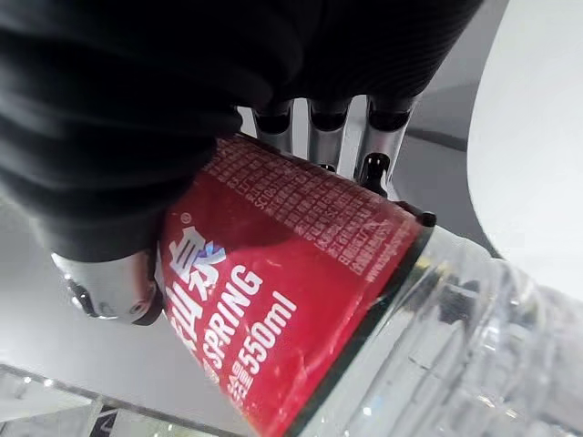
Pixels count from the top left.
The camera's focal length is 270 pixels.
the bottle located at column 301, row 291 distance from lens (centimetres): 7
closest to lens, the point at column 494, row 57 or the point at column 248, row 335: point at column 248, row 335
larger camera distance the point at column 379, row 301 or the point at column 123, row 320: point at column 123, row 320
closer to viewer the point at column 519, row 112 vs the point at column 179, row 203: point at column 179, row 203
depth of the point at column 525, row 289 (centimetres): 7
